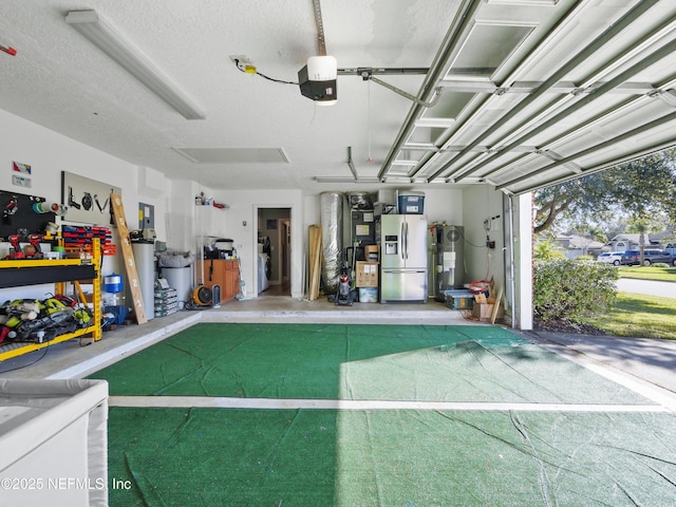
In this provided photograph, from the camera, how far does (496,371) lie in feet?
10.0

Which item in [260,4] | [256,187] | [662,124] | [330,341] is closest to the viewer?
[260,4]

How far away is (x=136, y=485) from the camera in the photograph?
158cm

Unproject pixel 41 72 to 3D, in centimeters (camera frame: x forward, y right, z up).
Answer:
(250, -260, 159)

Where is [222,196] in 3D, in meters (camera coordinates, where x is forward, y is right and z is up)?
(7.14, -2.90, 1.41)

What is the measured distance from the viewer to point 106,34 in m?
2.02

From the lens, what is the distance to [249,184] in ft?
21.4

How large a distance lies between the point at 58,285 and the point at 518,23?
212 inches

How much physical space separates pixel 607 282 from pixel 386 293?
3.71m

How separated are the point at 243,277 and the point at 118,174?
130 inches

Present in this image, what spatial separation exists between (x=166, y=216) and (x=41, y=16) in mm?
4522

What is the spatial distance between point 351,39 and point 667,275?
1646 centimetres

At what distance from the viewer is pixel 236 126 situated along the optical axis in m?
3.50

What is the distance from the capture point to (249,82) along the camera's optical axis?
2.61 meters

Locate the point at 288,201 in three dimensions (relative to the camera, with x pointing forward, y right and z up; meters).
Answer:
(7.03, -1.21, 1.29)

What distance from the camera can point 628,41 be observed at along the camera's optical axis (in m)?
1.69

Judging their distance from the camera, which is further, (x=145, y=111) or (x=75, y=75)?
(x=145, y=111)

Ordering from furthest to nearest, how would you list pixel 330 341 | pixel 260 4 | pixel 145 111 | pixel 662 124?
pixel 330 341 > pixel 145 111 > pixel 662 124 > pixel 260 4

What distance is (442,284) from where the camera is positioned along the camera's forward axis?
6418 millimetres

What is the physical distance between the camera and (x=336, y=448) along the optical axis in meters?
1.87

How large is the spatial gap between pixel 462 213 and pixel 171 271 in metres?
6.54

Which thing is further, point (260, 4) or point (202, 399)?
point (202, 399)

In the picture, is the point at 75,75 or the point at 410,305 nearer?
the point at 75,75
